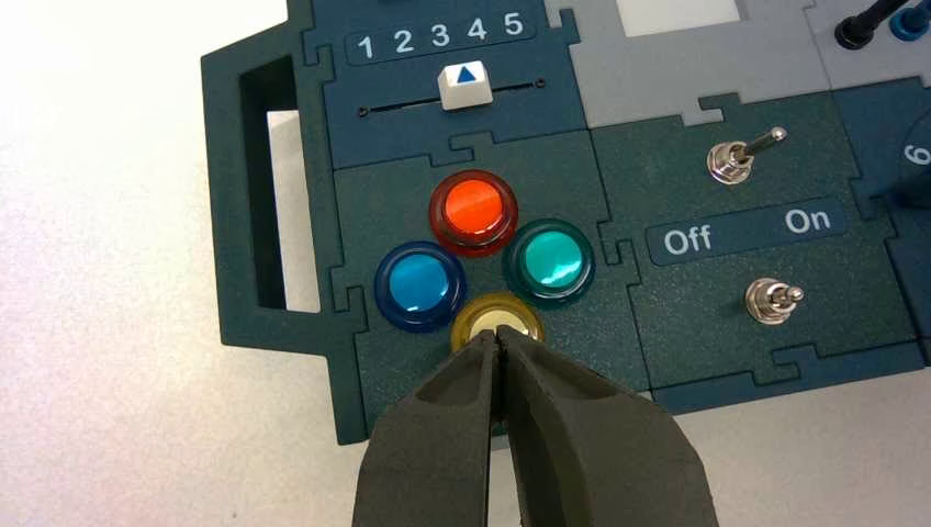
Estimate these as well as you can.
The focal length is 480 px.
**If you put the red button seen at [473, 203] next to the teal button seen at [553, 262] on a table, which would be longer?**
red button

**How do I get the teal button seen at [553, 262] to the location of the red button seen at [473, 203]? Answer in camera directions: left/right, up/down, forward/back. I need it in inches.**
left: 1.1, then up: 0.8, then forward: 0.2

